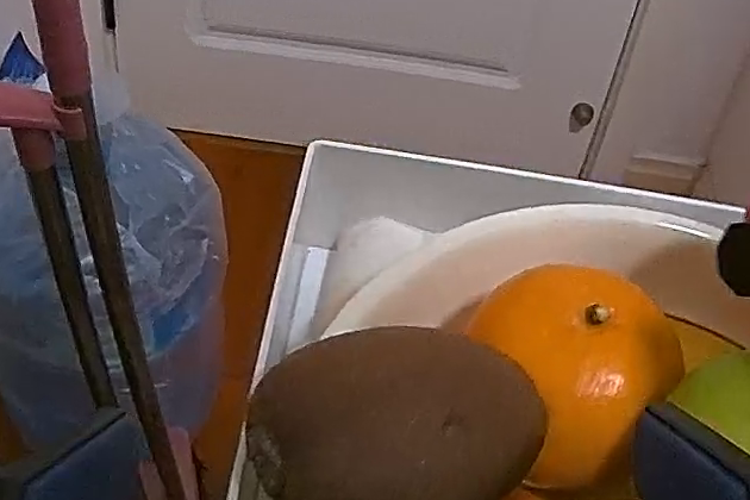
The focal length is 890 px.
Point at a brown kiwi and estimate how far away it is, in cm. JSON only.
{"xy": [381, 437], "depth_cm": 17.0}
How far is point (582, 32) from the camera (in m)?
1.251
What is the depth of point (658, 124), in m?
1.364
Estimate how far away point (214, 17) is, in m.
1.285
